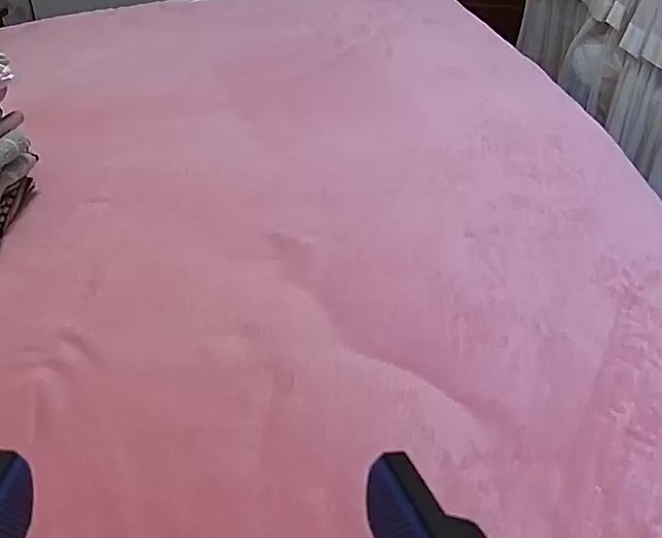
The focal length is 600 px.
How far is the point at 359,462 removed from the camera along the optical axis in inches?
15.80

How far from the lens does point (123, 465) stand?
0.39 metres

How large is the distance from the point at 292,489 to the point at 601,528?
0.22m

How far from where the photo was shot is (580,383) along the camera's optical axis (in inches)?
18.08

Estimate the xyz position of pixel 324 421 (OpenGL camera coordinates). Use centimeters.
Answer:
(-0.3, -11.2, -43.0)

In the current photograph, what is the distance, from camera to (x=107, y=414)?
0.42 metres

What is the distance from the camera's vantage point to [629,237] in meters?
0.62

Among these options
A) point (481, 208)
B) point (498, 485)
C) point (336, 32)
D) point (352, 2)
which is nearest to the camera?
point (498, 485)

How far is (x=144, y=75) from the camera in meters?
1.04

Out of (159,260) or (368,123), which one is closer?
(159,260)

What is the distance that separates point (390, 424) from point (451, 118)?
21.24 inches

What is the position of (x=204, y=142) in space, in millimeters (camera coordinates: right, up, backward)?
(-168, 175, -788)

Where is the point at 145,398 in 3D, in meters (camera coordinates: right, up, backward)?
(-0.143, -0.102, -0.440)

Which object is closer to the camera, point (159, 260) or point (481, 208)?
point (159, 260)

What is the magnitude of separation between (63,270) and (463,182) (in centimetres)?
46.6

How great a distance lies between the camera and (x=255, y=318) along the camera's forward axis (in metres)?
0.52

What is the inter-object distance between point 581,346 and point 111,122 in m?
0.73

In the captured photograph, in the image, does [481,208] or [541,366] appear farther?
[481,208]

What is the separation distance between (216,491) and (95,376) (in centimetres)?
15.4

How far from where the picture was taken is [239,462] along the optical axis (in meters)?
0.40

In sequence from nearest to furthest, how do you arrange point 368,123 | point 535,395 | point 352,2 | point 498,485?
point 498,485
point 535,395
point 368,123
point 352,2

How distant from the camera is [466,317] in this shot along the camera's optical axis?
51.8 centimetres

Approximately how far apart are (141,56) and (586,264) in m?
0.96
